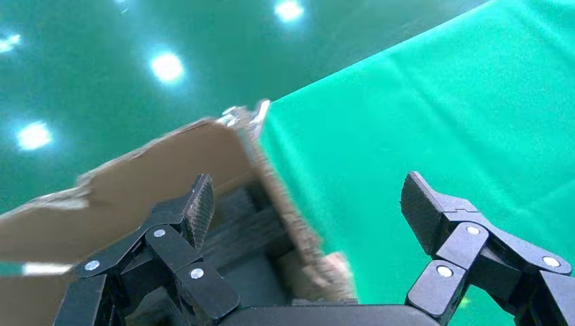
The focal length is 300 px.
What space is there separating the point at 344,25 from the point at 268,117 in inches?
8.77

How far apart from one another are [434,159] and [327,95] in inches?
7.55

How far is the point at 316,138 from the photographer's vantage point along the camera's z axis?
453 millimetres

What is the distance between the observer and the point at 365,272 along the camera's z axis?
0.394 m

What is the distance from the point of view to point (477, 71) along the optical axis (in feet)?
1.589

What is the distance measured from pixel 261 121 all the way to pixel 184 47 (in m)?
0.198

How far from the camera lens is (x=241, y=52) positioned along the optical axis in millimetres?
502

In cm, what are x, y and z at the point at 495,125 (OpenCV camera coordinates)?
(32.3, -6.4, 45.6)

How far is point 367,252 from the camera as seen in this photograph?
40.2 centimetres

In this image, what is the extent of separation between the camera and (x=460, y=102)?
47.1 cm

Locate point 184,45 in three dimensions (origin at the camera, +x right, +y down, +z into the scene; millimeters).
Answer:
(-180, -209, 506)

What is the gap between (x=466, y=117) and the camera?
1.514 ft

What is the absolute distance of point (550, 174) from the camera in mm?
436

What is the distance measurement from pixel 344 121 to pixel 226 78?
0.206 metres
